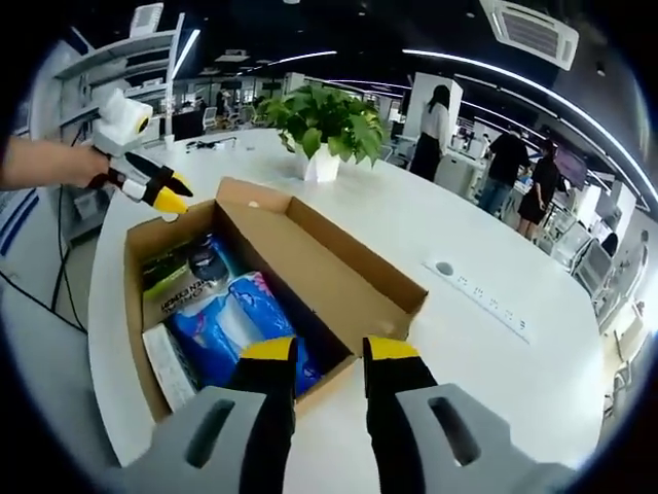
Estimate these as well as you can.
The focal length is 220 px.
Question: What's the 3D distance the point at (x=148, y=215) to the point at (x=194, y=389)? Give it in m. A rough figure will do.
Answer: approximately 0.47m

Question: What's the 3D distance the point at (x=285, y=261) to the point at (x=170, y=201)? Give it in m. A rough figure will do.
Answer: approximately 0.16m

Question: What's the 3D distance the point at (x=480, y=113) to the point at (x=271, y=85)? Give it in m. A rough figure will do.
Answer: approximately 6.18m

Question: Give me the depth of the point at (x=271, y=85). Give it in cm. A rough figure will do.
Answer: approximately 517cm

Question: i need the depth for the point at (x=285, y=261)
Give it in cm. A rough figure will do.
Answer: approximately 23cm

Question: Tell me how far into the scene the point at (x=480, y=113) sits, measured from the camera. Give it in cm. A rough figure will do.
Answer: approximately 413cm

